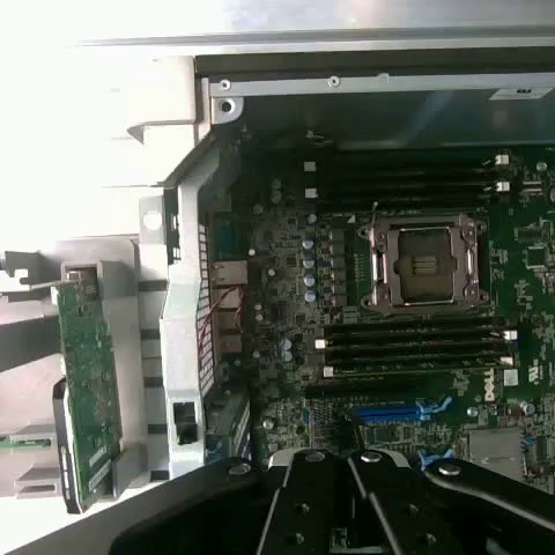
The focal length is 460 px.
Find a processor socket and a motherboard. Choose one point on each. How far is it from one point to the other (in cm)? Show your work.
Processor socket: at (423, 257), depth ≈ 36.0 cm
Motherboard: at (411, 311), depth ≈ 35.9 cm
Gap in the image plane ≈ 4.4 cm
Depth gap = 36.0 - 35.9 = 0.1 cm
Total distance = √(gap in the image plane² + depth gap²) = √(4.4² + 0.1²) = 4.4 cm
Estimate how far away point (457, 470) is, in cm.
10.1
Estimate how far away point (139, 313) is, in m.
0.375
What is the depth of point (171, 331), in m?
0.209
